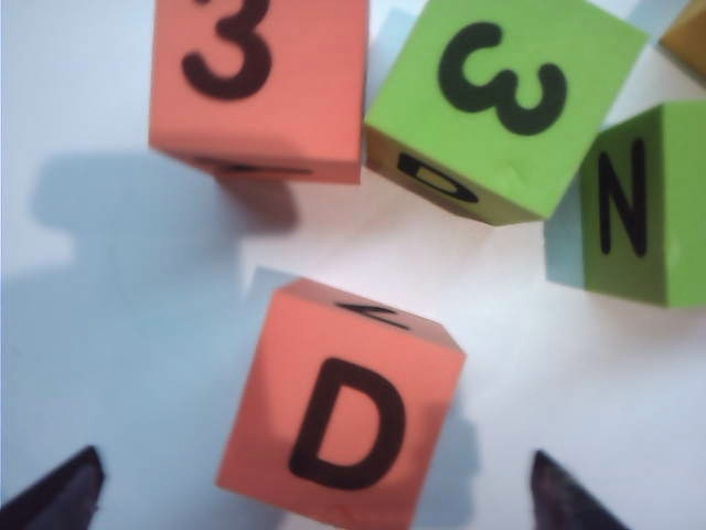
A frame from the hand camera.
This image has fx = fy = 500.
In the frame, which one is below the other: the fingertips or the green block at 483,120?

The fingertips appear below the green block at 483,120 in the frame.

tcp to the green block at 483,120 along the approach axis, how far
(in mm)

Roughly 56 mm ahead of the tips.

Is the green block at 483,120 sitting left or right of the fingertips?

Right, as far as I can tell.

